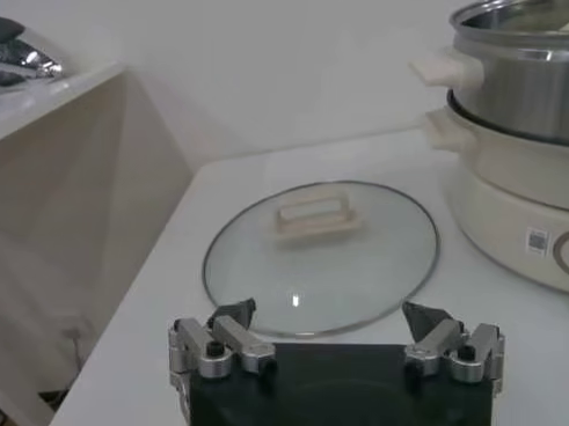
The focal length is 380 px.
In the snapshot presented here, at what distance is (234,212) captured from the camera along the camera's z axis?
22.40 inches

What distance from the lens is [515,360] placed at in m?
0.282

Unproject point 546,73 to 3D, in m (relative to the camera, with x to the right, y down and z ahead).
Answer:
(0.175, -0.093, 0.239)

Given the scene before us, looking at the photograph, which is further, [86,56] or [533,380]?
[86,56]

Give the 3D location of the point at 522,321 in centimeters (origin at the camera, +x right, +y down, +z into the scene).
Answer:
(20.3, 9.3, 30.8)

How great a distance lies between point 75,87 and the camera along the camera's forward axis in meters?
0.550

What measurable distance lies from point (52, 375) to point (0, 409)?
0.134 m

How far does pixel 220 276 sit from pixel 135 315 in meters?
0.098

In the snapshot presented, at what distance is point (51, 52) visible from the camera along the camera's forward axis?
0.615m

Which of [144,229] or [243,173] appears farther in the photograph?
[144,229]

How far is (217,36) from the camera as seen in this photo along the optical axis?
633mm

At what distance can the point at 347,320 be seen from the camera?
0.355 meters

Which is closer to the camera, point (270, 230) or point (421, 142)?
point (270, 230)

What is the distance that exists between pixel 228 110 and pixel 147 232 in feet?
1.148

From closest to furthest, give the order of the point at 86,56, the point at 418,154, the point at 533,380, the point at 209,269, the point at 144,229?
the point at 533,380 < the point at 209,269 < the point at 418,154 < the point at 86,56 < the point at 144,229

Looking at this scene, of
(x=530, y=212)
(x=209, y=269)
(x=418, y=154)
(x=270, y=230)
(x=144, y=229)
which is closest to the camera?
(x=530, y=212)

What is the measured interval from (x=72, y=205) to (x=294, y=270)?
24.87 inches

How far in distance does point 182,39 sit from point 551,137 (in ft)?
1.884

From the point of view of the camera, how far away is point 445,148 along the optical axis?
0.338 meters

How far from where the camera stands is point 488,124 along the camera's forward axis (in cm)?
29.9

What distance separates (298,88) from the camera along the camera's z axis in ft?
2.193

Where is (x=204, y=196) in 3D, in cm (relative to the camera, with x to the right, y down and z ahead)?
(-12.8, -2.7, 63.3)

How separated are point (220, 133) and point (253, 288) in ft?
1.303
